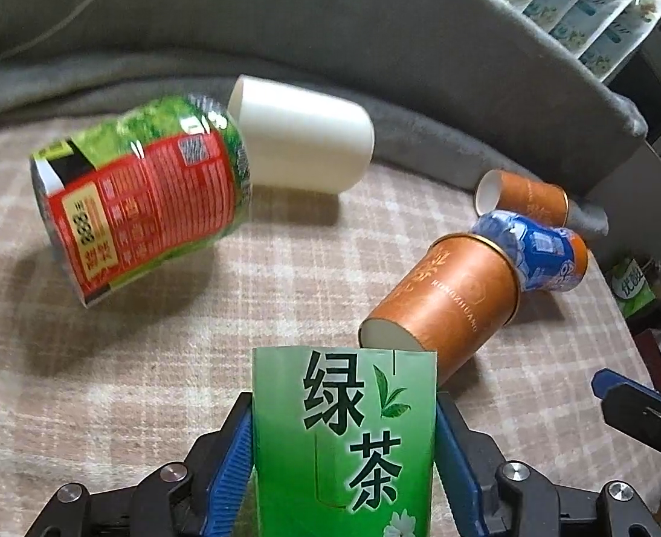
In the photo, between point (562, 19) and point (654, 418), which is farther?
point (562, 19)

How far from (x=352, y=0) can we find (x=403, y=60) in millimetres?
77

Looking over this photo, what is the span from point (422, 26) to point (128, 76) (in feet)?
0.822

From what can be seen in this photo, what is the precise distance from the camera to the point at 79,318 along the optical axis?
157 millimetres

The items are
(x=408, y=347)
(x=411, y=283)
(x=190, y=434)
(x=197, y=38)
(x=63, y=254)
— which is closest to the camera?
(x=63, y=254)

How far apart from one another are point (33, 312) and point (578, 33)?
2.142ft

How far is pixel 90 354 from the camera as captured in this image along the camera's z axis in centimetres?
14.9

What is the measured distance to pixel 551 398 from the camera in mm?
246

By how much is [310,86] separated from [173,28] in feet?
0.440

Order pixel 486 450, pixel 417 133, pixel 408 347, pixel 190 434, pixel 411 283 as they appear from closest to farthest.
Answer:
pixel 486 450, pixel 190 434, pixel 408 347, pixel 411 283, pixel 417 133

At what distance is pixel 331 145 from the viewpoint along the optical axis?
0.760 ft

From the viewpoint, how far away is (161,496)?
0.063 metres

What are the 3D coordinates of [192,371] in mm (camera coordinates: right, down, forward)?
(-68, 49, 168)

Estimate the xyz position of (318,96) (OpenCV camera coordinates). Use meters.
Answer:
(-0.009, -0.118, 0.235)

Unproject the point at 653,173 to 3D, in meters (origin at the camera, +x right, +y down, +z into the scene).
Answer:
(0.531, -0.177, 0.430)

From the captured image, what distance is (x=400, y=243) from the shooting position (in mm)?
286

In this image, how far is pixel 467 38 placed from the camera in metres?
0.282

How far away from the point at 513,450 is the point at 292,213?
223 millimetres

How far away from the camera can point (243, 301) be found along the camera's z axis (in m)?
0.203

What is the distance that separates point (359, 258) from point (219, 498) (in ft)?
0.667

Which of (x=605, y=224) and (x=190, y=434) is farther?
(x=605, y=224)

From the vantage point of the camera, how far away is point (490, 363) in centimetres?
24.6

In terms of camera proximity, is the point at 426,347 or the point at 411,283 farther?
the point at 411,283
